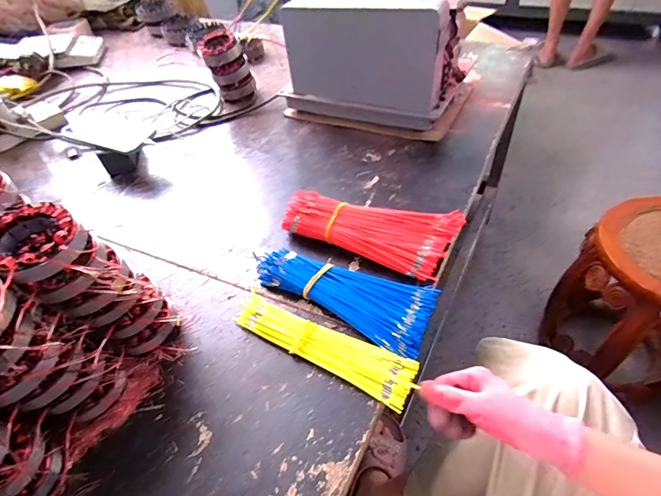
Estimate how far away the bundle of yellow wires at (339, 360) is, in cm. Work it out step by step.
Opposite edges: (248, 300), (412, 390)
Physical size ≈ 23.1 cm
Size in pixels = √((412 − 248)² + (390 − 300)²) = 187 px
Focal length ≈ 390 px
Depth = focal length × physical size / size in pixels = 390 × 23.1 / 187 = 48.2 cm
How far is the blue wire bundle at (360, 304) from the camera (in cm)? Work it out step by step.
Opposite edges: (256, 265), (428, 324)
Physical size ≈ 23.9 cm
Size in pixels = √((428 − 256)² + (324 − 265)²) = 182 px
Depth = focal length × physical size / size in pixels = 390 × 23.9 / 182 = 51.2 cm
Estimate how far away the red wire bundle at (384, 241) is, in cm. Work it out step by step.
Opposite edges: (282, 219), (453, 242)
Physical size ≈ 25.4 cm
Size in pixels = √((453 − 282)² + (242 − 219)²) = 173 px
Depth = focal length × physical size / size in pixels = 390 × 25.4 / 173 = 57.3 cm
